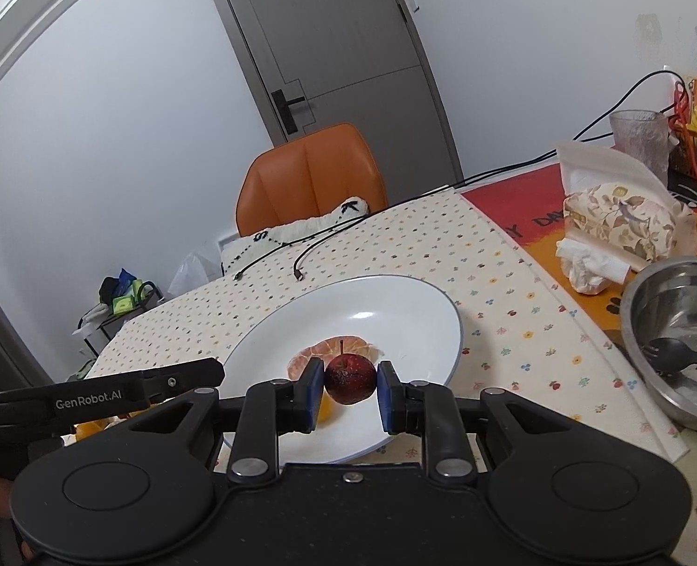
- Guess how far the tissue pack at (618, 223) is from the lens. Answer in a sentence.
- That's 248 mm.
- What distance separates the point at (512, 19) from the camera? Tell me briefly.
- Close to 730 mm.
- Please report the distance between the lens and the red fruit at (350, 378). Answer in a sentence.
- The camera is 127 mm from the red fruit at (350, 378).
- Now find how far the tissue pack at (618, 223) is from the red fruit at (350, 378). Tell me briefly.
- approx 291 mm
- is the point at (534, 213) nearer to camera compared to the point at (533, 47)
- Yes.
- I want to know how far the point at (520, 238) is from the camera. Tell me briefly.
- Maybe 377 mm.
